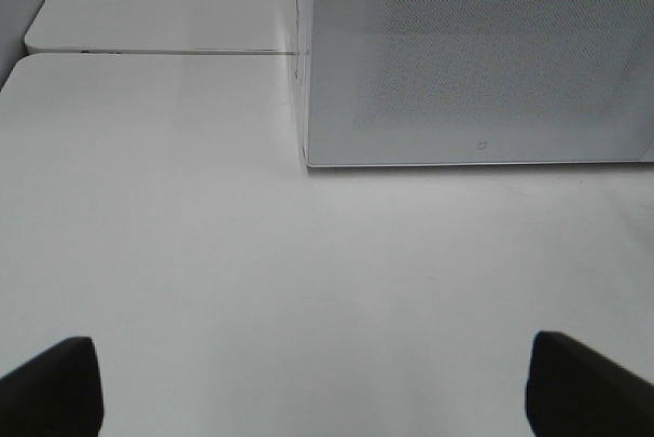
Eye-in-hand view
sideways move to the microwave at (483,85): Right 15.2 centimeters.
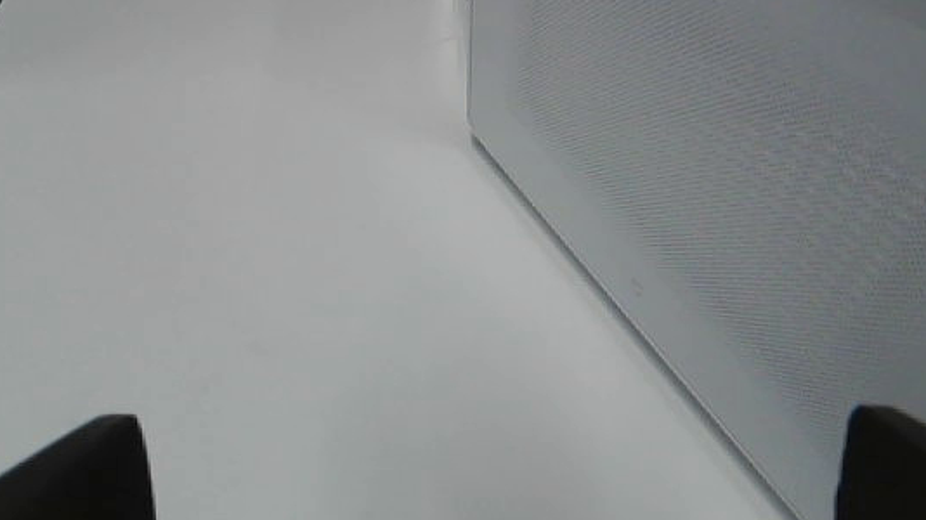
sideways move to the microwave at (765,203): Right 10.1 centimeters.
